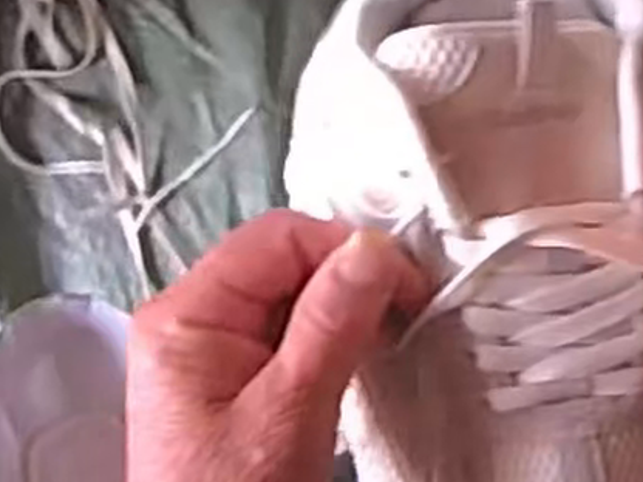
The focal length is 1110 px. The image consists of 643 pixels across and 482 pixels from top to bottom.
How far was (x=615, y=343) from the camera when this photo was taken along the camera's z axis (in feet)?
1.083

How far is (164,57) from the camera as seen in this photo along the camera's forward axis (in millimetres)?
843

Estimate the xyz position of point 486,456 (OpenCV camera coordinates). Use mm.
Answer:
(51, 67, 342)

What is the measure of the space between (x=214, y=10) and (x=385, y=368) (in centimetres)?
52.3

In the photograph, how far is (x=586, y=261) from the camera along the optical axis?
1.053 feet

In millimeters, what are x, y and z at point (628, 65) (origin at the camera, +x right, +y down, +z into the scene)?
(88, -51, 315)

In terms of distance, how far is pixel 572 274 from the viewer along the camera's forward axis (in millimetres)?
323

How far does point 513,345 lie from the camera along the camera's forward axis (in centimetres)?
33.0

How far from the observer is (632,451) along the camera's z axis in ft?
1.100

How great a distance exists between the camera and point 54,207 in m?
0.861

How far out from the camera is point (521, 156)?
32.0 centimetres

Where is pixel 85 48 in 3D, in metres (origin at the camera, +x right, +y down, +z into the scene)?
(-0.157, -0.135, 0.856)

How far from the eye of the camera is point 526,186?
0.321 m
